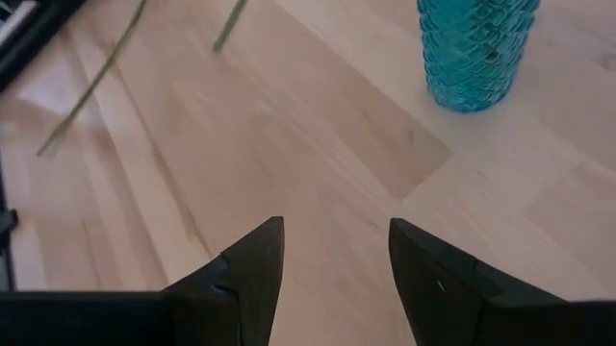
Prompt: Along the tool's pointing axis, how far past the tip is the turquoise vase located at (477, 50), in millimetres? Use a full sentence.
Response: The remaining forward travel before the fingers are even with the turquoise vase located at (477, 50) is 72mm.

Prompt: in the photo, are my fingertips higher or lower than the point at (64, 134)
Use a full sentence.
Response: The fingertips are lower in the photo.

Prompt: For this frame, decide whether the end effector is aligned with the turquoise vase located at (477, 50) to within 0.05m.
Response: No.

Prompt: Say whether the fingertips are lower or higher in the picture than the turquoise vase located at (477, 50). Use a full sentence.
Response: The fingertips are lower in the picture.

